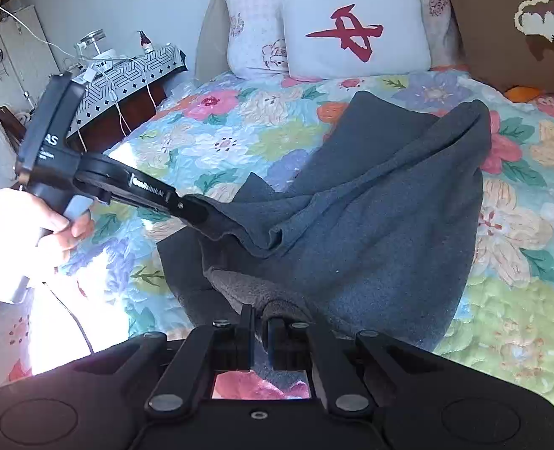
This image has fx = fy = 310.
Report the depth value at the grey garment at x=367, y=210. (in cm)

Somewhere near 30.7cm.

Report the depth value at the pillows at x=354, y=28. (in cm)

Somewhere near 55.7cm.

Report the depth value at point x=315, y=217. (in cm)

Somewhere near 31.0cm.

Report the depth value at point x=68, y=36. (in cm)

Somewhere near 161.0cm.

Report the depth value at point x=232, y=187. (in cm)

Somewhere near 44.6cm.

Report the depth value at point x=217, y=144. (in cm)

Somewhere near 56.8cm.

